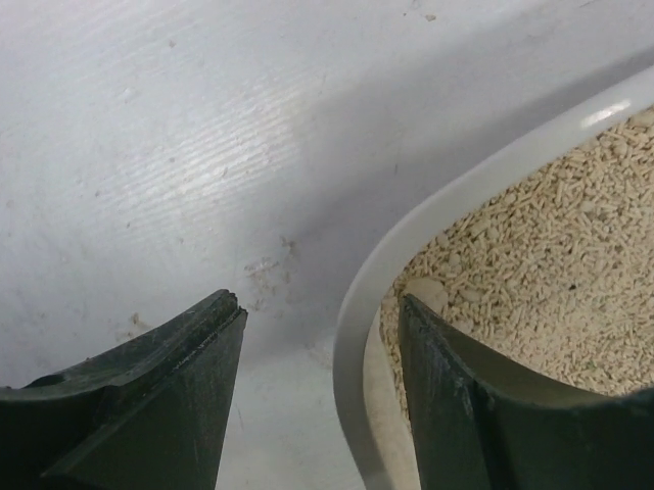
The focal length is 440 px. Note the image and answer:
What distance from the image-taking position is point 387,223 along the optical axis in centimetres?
19.2

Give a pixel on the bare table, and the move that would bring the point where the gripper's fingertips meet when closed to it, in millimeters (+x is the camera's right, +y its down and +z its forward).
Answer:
(105, 123), offset (-89, -70, 36)

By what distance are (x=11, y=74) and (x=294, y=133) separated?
0.386ft

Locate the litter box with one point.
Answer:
(514, 168)

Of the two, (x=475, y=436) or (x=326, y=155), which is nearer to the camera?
(x=475, y=436)

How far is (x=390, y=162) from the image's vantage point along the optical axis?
186 mm

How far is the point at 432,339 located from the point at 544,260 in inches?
4.26

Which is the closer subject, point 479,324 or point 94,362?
point 94,362

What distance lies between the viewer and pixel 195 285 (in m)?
0.20

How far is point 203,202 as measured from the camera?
7.58 inches

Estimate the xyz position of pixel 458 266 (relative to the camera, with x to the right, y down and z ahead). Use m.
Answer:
(0.055, 0.009, 0.184)

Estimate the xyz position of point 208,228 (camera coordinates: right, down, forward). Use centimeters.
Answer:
(-5.2, -0.7, 19.5)

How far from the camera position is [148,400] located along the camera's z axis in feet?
0.25

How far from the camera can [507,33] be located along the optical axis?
0.17 m

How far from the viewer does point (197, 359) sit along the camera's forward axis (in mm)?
102

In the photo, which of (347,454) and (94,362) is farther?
(347,454)

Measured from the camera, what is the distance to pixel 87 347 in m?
0.21
